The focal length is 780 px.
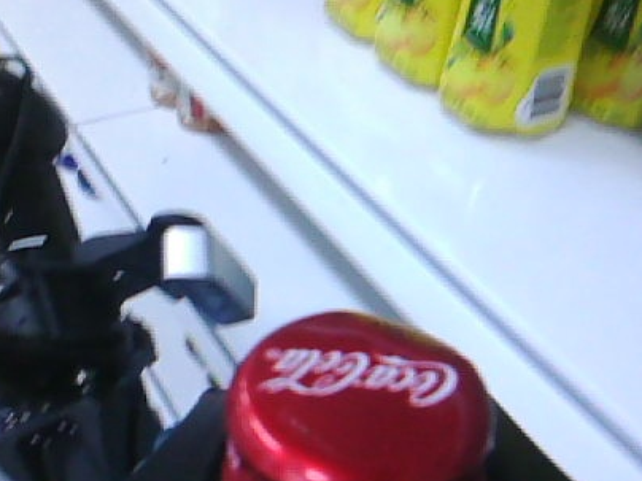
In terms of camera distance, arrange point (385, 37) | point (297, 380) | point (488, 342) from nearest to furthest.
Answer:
point (297, 380), point (488, 342), point (385, 37)

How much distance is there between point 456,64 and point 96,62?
74.9 cm

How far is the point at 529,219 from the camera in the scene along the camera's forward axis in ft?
1.169

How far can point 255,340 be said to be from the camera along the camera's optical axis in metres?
0.679

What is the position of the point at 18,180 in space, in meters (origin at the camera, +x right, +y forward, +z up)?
(-0.136, 0.361, 0.027)

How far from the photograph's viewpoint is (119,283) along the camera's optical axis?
334 millimetres

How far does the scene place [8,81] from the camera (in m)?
0.375

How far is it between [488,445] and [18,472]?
27.2cm

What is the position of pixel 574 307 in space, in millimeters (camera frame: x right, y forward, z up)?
(103, 313, -27)

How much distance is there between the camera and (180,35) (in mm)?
495

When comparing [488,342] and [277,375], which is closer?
[277,375]

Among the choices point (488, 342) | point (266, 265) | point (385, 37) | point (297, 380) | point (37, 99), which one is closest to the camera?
point (297, 380)

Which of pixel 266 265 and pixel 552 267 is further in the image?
pixel 266 265

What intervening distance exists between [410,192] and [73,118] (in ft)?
2.197

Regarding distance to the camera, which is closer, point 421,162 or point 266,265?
point 421,162

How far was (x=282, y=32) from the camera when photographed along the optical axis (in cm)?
49.2

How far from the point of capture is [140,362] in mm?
343

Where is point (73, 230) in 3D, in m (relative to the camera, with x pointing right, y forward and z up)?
(-0.114, 0.367, 0.004)

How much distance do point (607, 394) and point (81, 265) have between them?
8.39 inches

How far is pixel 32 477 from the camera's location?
1.008 feet

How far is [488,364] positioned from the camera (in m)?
0.317

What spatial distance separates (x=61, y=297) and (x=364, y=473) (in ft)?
0.898

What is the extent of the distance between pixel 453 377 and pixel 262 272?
0.668m
